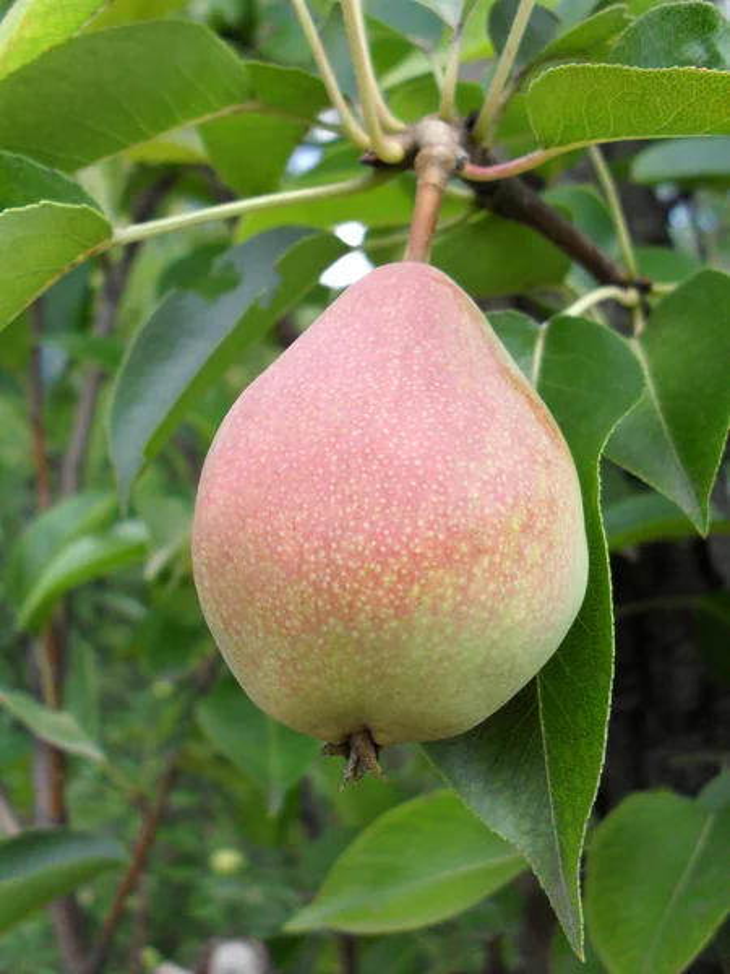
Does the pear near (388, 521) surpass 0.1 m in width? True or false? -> false
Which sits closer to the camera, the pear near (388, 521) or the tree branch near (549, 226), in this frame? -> pear
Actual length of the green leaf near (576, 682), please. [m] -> 0.105
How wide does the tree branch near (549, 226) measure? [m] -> 0.006
